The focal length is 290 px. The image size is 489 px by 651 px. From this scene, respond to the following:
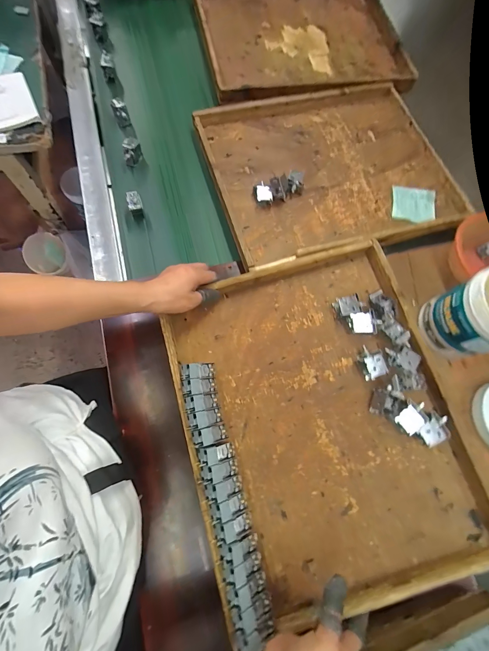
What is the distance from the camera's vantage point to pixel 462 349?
1.468 feet

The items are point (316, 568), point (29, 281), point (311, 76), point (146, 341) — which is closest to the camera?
point (29, 281)

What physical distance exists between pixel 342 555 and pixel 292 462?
0.447 ft

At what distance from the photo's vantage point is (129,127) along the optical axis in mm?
626

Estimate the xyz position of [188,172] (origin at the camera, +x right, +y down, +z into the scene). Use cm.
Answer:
(-16.3, -44.3, 83.1)

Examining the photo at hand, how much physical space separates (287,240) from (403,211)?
0.842 feet

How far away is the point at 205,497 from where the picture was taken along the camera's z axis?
39.8 cm

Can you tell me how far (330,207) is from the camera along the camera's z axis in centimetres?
59.2

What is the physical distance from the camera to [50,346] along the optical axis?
1.121 metres

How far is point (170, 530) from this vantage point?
1.373 ft

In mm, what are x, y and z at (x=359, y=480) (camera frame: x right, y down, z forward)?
(171, 229, 425)

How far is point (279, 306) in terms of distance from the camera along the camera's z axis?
502 mm

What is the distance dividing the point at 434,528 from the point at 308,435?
0.688 feet

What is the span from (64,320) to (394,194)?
65.6cm

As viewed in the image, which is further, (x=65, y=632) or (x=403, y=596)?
(x=403, y=596)

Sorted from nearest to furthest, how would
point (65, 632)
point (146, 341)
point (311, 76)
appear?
point (65, 632) → point (146, 341) → point (311, 76)

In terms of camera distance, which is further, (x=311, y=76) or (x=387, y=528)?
(x=311, y=76)

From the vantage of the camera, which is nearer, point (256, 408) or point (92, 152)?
point (256, 408)

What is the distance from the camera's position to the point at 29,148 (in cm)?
55.5

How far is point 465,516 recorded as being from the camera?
40.8 centimetres

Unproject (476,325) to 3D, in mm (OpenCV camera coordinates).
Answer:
(324, 0, 403)

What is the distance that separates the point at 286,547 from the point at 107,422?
12.48 inches
